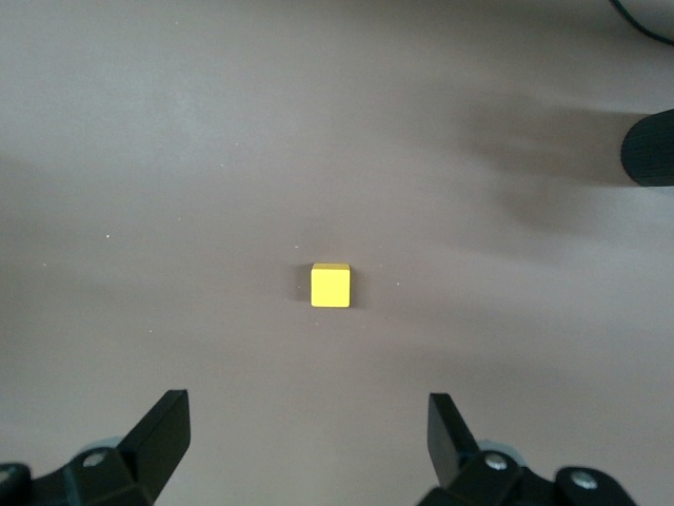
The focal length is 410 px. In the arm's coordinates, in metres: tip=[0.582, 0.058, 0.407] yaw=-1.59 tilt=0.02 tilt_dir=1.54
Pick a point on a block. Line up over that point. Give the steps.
Block: at (330, 285)
Going straight down, the gripper lands at: (333, 268)
Gap right in the image ≈ -0.006 m
Gap up in the image ≈ -0.021 m
Image right, in the arm's axes = (cos(yaw), sin(yaw)) = (cos(-1.59), sin(-1.59)) = (-0.019, -1.000)
Image up, in the arm's axes = (-sin(yaw), cos(yaw)) = (1.000, -0.019)
Move = gap right × image right + gap up × image up = -0.006 × (-0.019, -1.000) + (-0.021) × (1.000, -0.019) = (-0.021, 0.006) m
New position = tip + move = (0.582, 0.058) + (-0.021, 0.006) = (0.561, 0.064) m
Distance to move = √((-0.021)² + 0.006²) = 0.022 m
Lined up already (within 0.02 m)? 0.022 ≥ 0.02, so no
